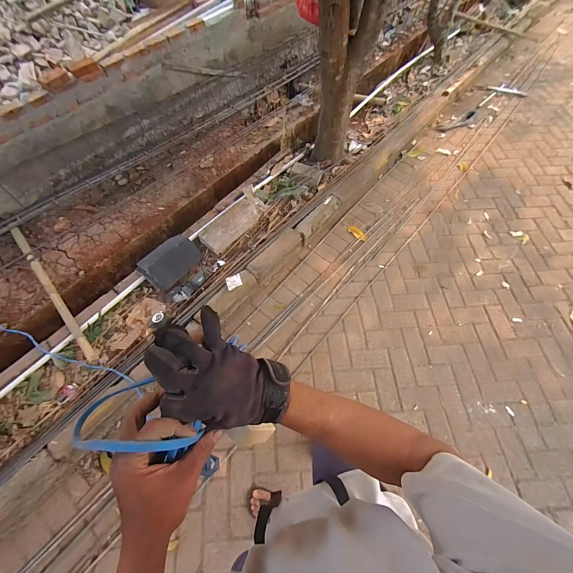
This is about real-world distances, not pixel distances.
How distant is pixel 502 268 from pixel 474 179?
740mm

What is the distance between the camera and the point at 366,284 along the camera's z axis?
1681mm

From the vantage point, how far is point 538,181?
2037mm

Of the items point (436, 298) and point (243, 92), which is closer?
point (436, 298)

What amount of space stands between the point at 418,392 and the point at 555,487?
0.62 m

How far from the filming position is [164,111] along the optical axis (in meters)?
2.10

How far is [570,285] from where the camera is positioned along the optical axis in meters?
1.68

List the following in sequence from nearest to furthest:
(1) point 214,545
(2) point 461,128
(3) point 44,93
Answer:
(1) point 214,545 → (3) point 44,93 → (2) point 461,128

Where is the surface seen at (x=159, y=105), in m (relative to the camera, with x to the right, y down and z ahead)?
(-0.942, -1.337, 2.056)

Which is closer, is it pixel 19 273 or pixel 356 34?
pixel 356 34

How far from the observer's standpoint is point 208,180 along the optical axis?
7.172ft

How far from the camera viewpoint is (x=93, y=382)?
133.4 centimetres

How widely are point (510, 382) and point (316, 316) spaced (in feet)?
3.40

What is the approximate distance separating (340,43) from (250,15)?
136.7 centimetres

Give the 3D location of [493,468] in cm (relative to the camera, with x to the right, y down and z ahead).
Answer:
(91.7, 80.7, 122.9)

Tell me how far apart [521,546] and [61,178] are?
8.258ft

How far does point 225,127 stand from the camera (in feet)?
7.46

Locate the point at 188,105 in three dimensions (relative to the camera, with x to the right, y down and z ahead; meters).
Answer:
(-0.770, -1.421, 2.190)

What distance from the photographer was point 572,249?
69.96 inches

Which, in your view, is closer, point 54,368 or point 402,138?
point 54,368

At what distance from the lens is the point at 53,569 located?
102.5cm

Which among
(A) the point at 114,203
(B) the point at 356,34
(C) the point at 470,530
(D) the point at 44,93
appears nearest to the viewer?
(C) the point at 470,530

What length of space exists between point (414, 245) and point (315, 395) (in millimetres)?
1689
